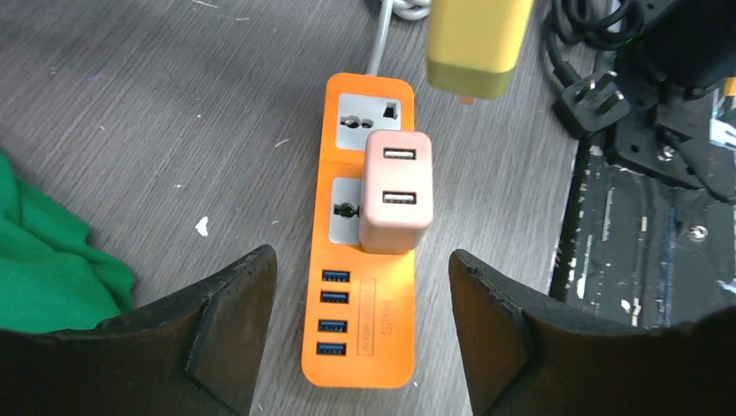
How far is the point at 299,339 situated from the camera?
7.31 inches

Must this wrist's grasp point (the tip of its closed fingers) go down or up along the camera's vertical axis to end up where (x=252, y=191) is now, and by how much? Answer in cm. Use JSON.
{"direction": "up", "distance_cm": 2.8}

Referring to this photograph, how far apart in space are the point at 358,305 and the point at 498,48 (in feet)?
0.375

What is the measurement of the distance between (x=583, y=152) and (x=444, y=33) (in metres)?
0.194

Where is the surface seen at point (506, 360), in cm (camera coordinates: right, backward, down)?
(3.2, -8.7, 3.5)

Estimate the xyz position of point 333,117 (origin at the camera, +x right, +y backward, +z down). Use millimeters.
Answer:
(-18, -196, -49)

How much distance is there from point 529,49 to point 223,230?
0.804 feet

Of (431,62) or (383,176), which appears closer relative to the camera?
(431,62)

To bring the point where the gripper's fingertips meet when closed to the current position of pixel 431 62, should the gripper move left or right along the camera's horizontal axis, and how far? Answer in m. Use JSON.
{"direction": "right", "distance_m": 0.022}

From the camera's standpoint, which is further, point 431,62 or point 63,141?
point 63,141

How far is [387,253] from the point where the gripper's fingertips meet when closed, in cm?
2.5

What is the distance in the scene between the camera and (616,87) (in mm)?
240

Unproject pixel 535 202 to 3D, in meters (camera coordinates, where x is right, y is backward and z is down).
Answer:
(0.104, -0.232, -0.005)

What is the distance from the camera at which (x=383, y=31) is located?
24.2cm

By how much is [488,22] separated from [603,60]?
0.240 meters

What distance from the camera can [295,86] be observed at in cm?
23.3

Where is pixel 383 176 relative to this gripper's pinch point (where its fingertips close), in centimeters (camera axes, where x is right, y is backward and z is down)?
(0.8, 1.1, -3.0)

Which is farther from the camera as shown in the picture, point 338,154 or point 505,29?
point 338,154

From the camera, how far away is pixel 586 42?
0.925 ft

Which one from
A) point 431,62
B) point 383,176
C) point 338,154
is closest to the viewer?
point 431,62

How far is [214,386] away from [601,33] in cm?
32.4

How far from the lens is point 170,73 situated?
0.223 meters

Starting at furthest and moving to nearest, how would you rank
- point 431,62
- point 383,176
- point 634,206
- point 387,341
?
point 634,206
point 387,341
point 383,176
point 431,62

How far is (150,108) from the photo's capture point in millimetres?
214

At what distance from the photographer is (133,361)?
5.9 cm

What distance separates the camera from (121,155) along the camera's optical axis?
20.3cm

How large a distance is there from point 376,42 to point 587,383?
0.233 metres
